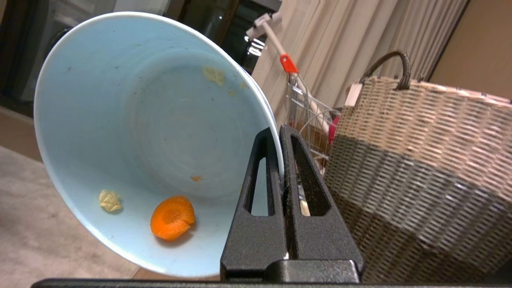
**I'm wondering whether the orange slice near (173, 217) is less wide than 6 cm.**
yes

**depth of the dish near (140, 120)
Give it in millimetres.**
approx. 162 mm

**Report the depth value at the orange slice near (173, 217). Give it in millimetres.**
approx. 149 mm

